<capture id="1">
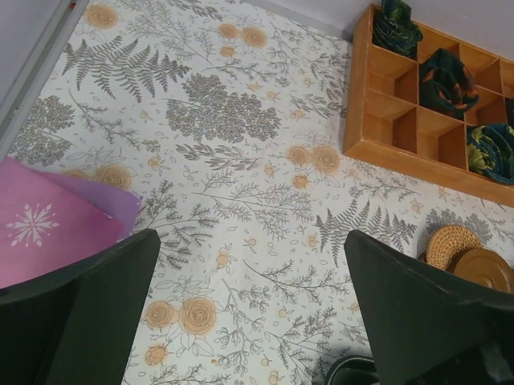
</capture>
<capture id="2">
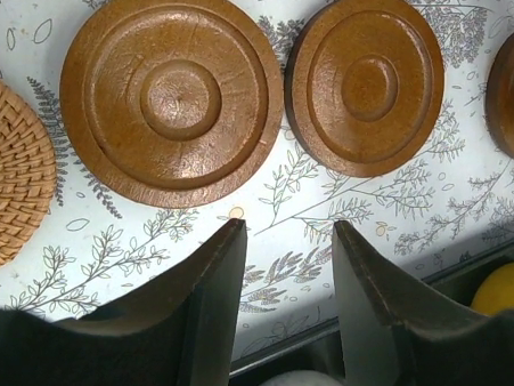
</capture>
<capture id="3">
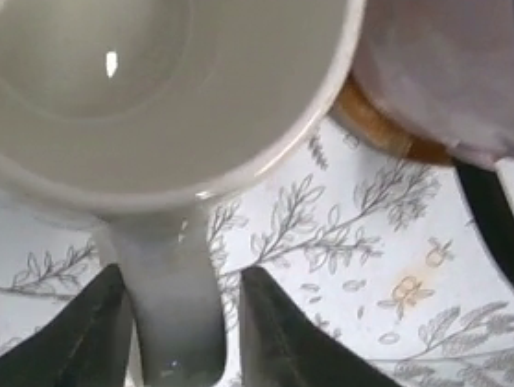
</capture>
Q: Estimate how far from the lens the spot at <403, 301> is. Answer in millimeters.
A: 239
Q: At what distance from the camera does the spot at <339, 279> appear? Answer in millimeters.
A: 231
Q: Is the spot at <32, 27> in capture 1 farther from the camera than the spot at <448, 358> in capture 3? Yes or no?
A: Yes
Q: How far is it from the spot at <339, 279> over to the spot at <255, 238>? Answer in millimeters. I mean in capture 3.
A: 32
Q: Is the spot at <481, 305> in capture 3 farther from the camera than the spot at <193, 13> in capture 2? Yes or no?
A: Yes
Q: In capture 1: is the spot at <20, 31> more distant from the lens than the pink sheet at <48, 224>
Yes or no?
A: Yes
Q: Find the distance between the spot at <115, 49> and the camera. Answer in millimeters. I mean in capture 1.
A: 410
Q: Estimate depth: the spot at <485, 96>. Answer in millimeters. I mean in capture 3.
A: 147
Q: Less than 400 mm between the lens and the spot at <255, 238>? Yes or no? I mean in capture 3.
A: Yes
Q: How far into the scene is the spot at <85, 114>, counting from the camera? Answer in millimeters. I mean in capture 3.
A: 185
